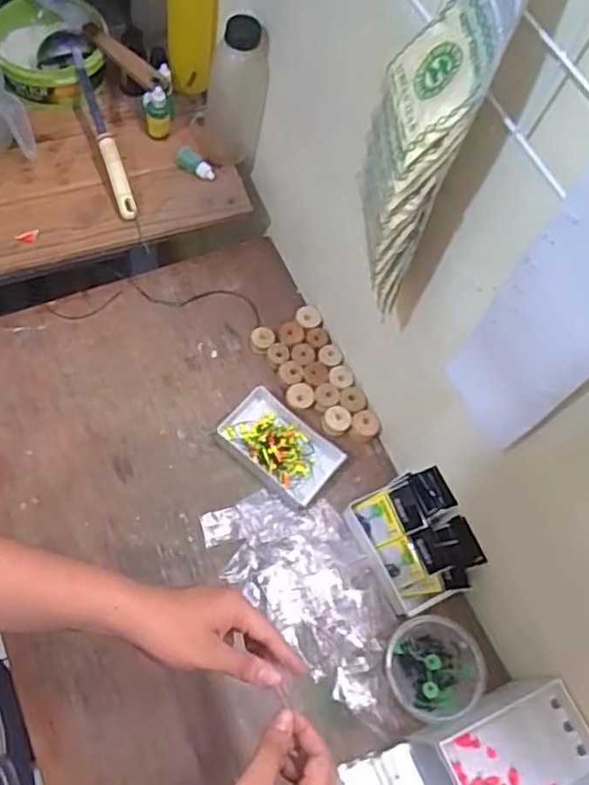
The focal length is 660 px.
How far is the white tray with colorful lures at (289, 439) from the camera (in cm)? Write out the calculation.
Endpoints: (234, 409), (325, 485)
Physical size ≈ 14.5 cm
Size in pixels = √((325 - 234)² + (485 - 409)²) = 119 px
Distance from the camera = focal length · physical size / size in pixels = 660 · 14.5 / 119 = 80.4 cm
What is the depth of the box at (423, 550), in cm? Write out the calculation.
Endpoints: (390, 482), (450, 596)
Physical size ≈ 14.5 cm
Size in pixels = √((450 - 390)² + (596 - 482)²) = 129 px
Distance from the camera = focal length · physical size / size in pixels = 660 · 14.5 / 129 = 74.2 cm
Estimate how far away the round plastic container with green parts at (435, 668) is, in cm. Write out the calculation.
Endpoints: (433, 614), (433, 723)
Physical size ≈ 11.7 cm
Size in pixels = 723 - 614 = 109 px
Distance from the camera = focal length · physical size / size in pixels = 660 · 11.7 / 109 = 70.8 cm
